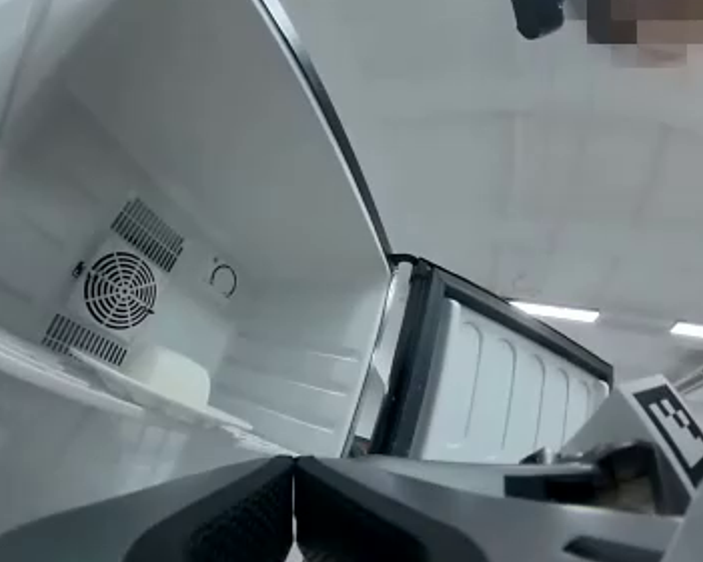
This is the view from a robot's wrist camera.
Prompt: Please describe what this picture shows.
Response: The picture shows a tilted view past dark gripper fingers into the pale interior of an open refrigerator-like appliance, with a vented fan cover on its back wall and bright ceiling lights beyond.

Prompt: Measured from the camera, is the point at (x=165, y=385) farther than the spot at pixel (x=323, y=297)?
Response: nope

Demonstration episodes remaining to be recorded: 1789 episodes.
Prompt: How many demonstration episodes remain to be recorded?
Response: There are 1789 episodes remaining to be recorded.

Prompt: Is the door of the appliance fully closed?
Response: No, it is open.

Prompt: I want to know how far the spot at pixel (x=405, y=243) is from the camera.
Response: 392.0 centimetres

Prompt: Please tell me whether the spot at pixel (x=385, y=393) or the spot at pixel (x=485, y=197) is farther from the camera.
Response: the spot at pixel (x=485, y=197)

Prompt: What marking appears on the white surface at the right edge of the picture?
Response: A black-and-white square fiducial marker.

